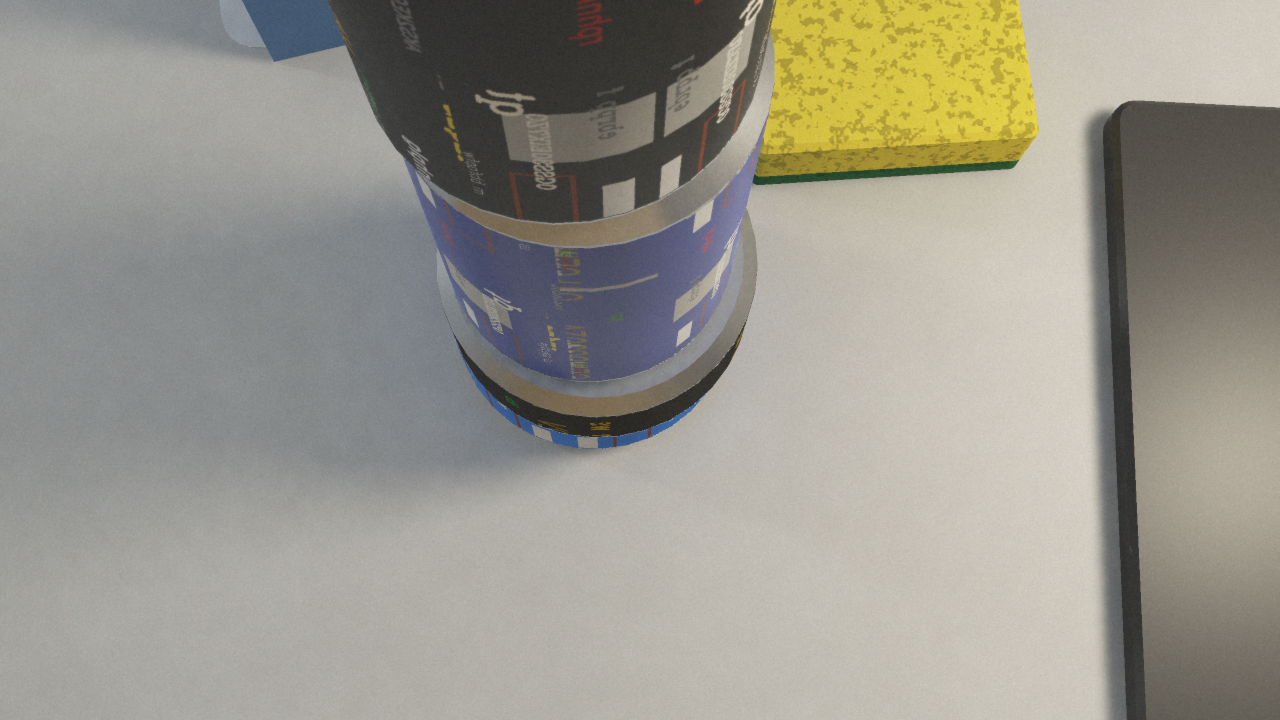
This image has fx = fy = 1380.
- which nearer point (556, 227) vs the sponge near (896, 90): point (556, 227)
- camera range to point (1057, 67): 0.45 m
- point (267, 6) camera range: 0.42 m
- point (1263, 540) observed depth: 0.40 m
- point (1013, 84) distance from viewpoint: 0.42 m
